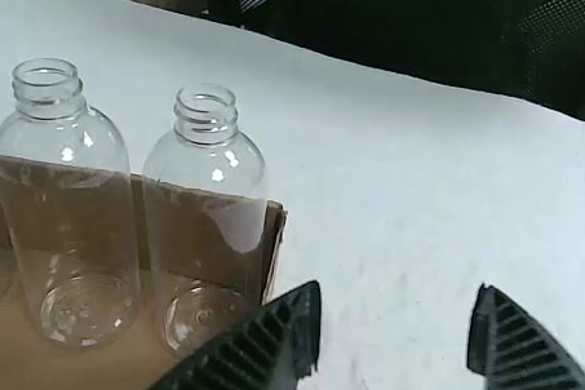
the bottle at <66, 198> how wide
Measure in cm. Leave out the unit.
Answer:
4.1
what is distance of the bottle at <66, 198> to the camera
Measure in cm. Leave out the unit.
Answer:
19.5
